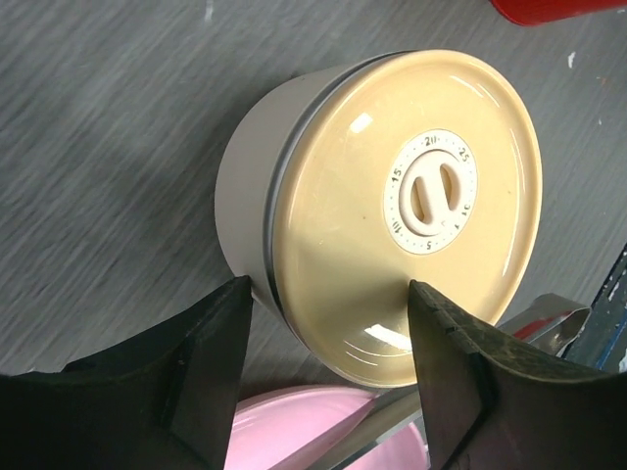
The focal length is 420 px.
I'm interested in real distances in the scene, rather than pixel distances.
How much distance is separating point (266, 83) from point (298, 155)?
0.078 m

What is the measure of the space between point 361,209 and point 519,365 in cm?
6.6

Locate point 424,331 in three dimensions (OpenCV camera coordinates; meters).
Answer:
(0.031, 0.027, 0.115)

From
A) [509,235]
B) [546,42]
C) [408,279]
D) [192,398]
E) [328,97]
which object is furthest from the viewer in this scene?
[546,42]

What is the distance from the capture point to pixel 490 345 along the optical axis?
0.085m

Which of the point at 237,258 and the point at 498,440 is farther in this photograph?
the point at 237,258

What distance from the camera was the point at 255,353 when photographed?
0.202 m

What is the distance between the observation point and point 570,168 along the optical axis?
0.980 ft

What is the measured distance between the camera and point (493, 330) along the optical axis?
0.311 ft

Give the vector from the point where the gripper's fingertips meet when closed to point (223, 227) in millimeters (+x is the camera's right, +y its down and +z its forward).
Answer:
(-37, -21, 6)

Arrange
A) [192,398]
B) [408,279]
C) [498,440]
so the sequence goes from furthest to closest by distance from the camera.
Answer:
[408,279]
[192,398]
[498,440]

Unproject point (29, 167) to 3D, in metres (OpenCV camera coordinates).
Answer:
(-0.094, -0.022, 0.145)

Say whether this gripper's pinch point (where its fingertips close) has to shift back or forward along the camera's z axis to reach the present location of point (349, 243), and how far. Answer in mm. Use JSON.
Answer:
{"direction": "back", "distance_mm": 22}

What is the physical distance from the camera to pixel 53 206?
0.492ft

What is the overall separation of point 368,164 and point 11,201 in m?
0.118

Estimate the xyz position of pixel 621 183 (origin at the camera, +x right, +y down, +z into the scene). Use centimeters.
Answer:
(26.0, -4.3, 34.1)

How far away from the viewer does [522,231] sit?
165mm

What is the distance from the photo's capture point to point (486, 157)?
0.147 meters

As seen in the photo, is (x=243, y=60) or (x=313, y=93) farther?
(x=243, y=60)

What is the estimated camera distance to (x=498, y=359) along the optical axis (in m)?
0.076

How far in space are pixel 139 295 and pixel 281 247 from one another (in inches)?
3.30

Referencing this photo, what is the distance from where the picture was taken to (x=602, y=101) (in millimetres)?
301

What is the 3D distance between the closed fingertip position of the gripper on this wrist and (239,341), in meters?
0.036

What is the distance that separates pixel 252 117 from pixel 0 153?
0.271 ft

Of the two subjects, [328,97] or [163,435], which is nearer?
[163,435]

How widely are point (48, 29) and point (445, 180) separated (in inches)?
5.47

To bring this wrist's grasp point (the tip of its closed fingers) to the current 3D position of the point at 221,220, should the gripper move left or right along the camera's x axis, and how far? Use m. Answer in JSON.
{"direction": "left", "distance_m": 0.039}
